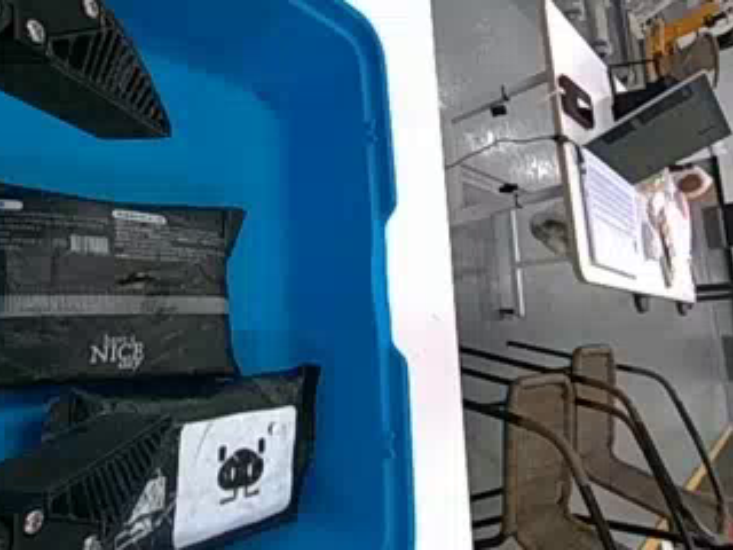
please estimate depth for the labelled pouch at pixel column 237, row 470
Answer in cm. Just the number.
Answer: 23.3
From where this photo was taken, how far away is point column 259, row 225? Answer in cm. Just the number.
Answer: 30.9
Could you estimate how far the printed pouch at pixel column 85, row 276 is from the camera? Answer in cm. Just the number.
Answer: 19.4
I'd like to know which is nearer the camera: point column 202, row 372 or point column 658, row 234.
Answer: point column 202, row 372
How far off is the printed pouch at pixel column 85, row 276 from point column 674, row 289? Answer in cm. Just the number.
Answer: 168.3
